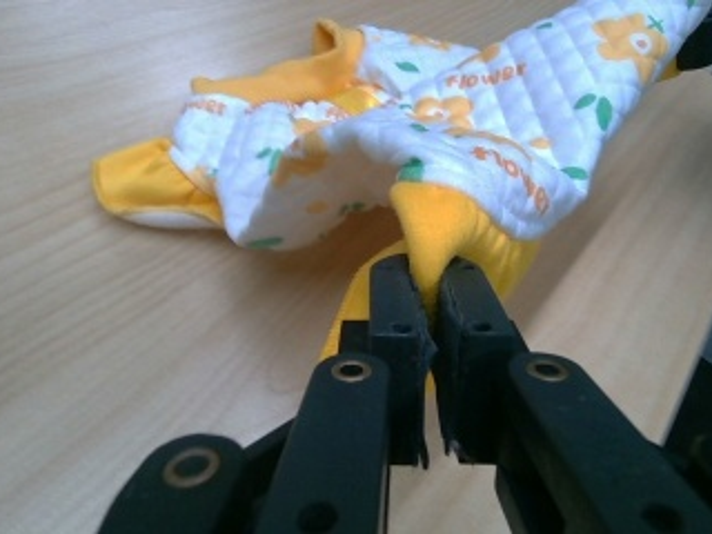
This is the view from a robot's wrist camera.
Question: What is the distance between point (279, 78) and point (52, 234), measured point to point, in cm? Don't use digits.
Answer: Thirteen centimetres

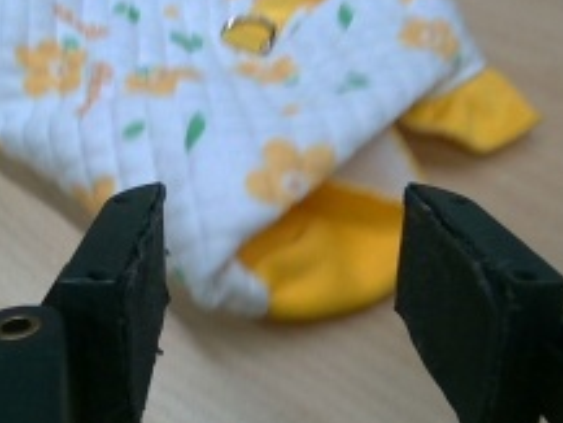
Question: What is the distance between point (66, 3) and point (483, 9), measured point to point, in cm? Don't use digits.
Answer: Twenty-one centimetres

